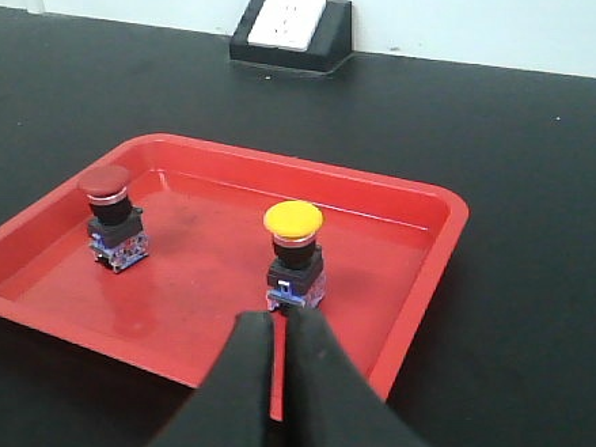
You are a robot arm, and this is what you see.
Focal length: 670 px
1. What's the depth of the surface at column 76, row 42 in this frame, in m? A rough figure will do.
0.99 metres
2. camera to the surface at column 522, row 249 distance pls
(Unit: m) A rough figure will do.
0.53 metres
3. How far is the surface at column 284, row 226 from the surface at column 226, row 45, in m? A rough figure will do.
0.59 metres
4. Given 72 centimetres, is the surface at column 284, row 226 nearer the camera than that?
Yes
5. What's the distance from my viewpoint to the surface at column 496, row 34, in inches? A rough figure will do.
33 inches
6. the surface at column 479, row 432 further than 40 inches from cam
No
